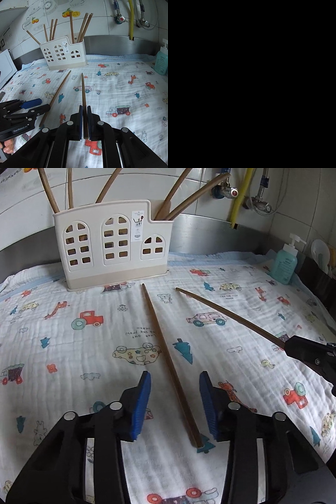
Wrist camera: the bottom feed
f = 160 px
Which is more close to camera, the printed cloth near [44, 323] or point [227, 288]?
The printed cloth near [44, 323]

Which is more close to camera, the white utensil holder near [111, 245] or point [254, 256]?
The white utensil holder near [111, 245]

Which is more close to camera, point [88, 302] or point [143, 464]?
Point [143, 464]

